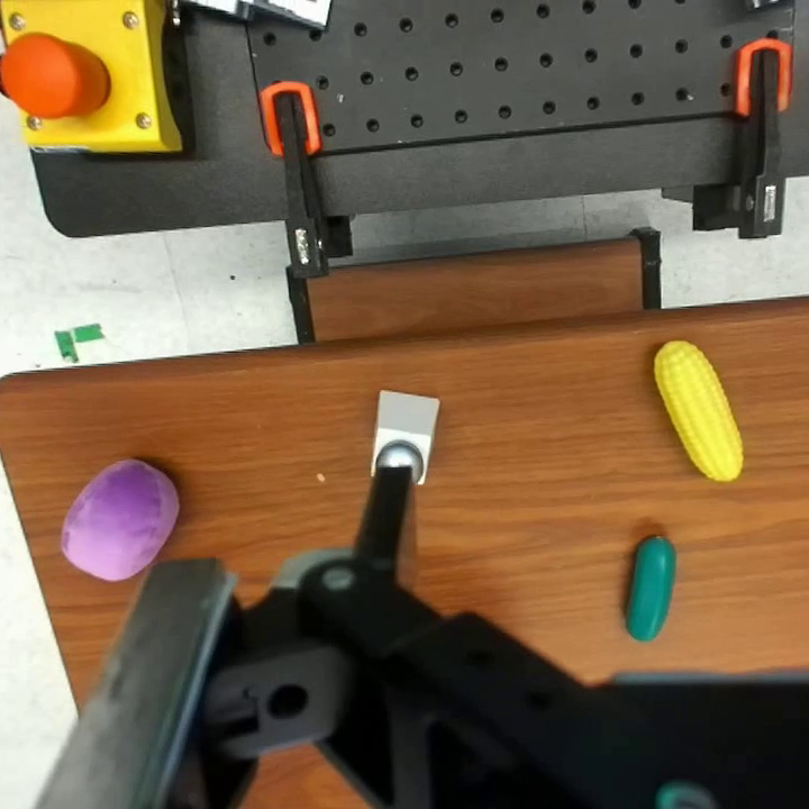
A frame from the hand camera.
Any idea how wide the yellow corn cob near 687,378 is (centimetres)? 3.2 cm
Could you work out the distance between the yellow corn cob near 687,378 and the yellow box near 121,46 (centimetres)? 34.0 cm
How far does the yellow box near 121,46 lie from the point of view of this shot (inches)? 16.5 in
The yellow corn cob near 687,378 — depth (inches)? 17.7 in
